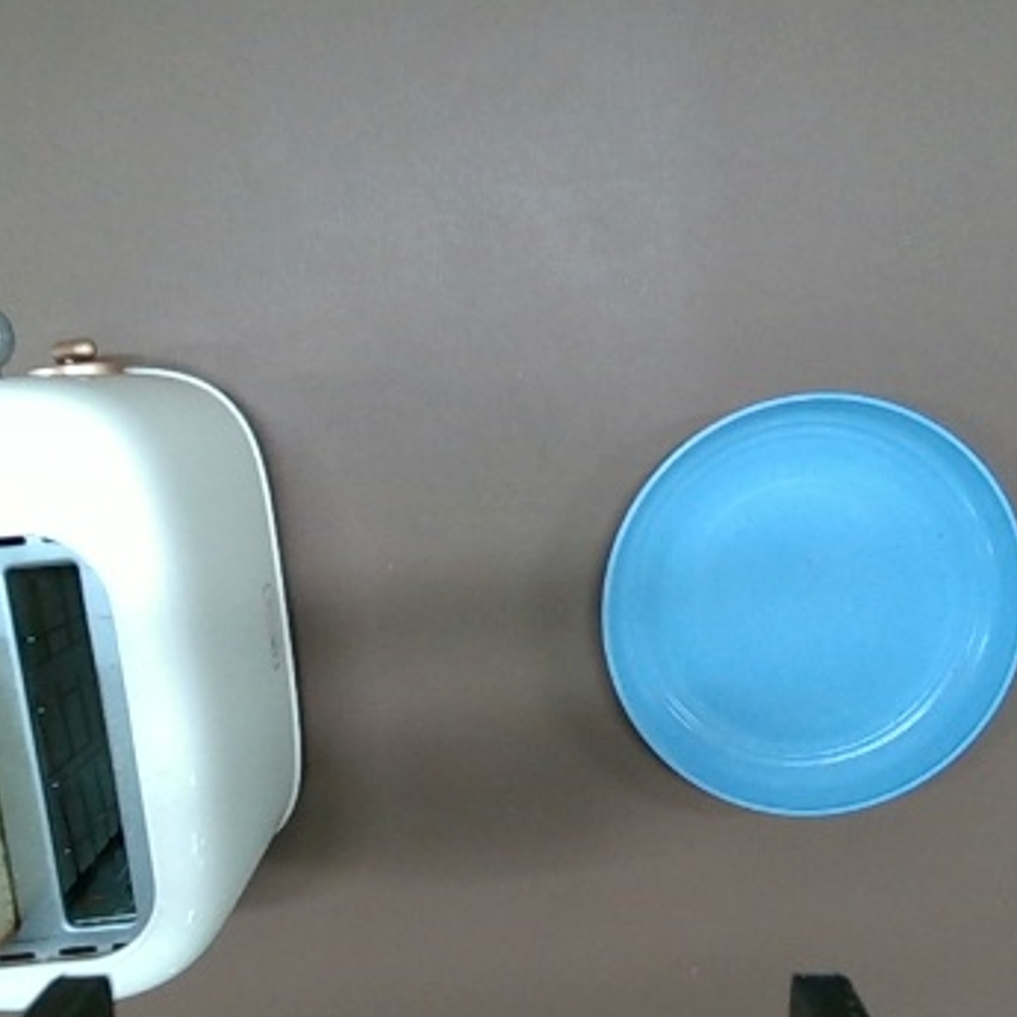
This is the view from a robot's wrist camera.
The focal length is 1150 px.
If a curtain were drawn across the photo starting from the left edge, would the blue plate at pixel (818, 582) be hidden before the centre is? no
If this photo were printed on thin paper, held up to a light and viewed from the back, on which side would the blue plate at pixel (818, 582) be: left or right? left
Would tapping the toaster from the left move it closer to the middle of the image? yes
